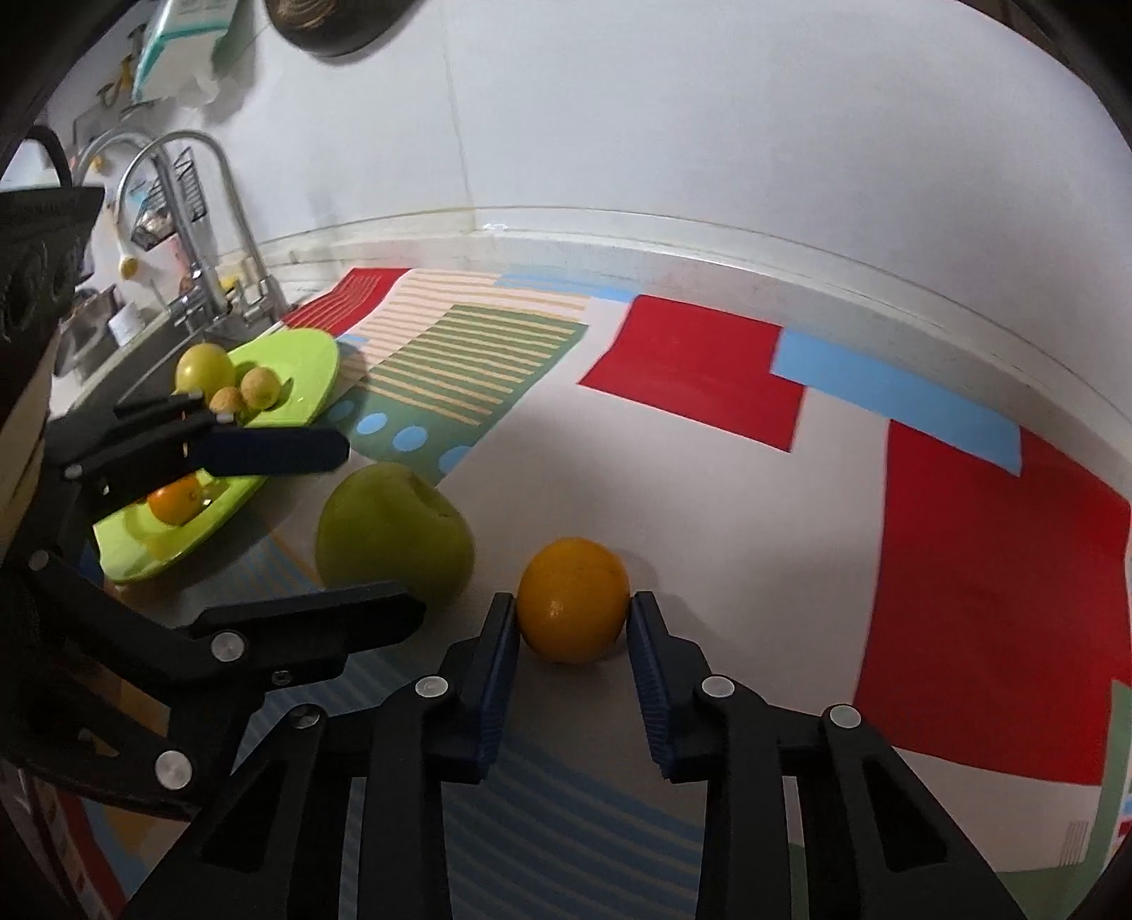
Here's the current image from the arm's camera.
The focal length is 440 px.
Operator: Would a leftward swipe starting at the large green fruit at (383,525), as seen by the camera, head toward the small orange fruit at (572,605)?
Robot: no
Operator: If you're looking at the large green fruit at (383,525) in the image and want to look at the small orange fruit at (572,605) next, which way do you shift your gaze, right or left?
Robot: right
